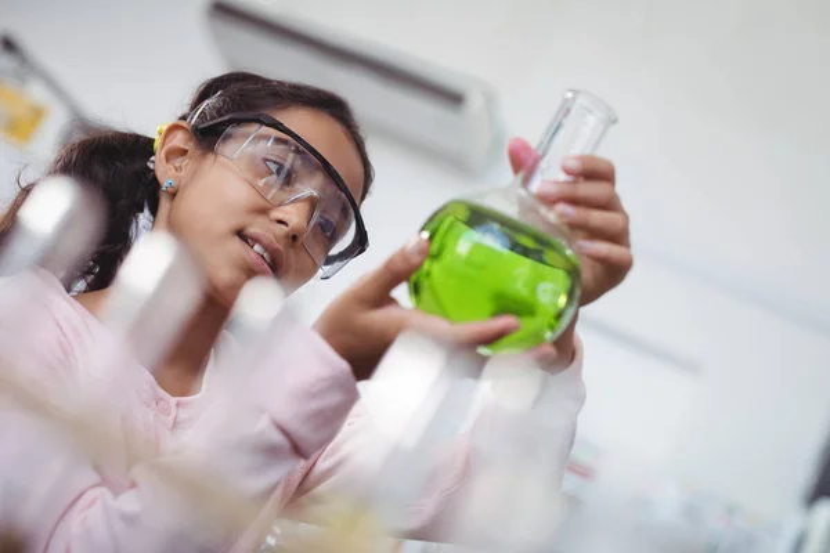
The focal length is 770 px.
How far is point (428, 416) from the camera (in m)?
0.355
